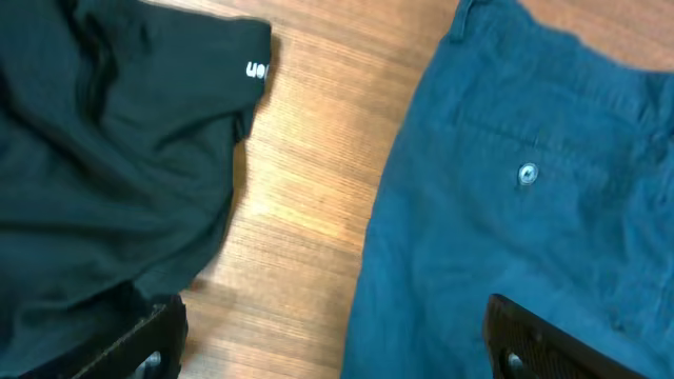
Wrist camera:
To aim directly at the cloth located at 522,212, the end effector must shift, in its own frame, down.
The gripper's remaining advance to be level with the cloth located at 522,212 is 15.0 cm.
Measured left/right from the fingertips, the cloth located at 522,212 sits 13.8 cm to the right.
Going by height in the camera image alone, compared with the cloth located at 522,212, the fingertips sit lower.
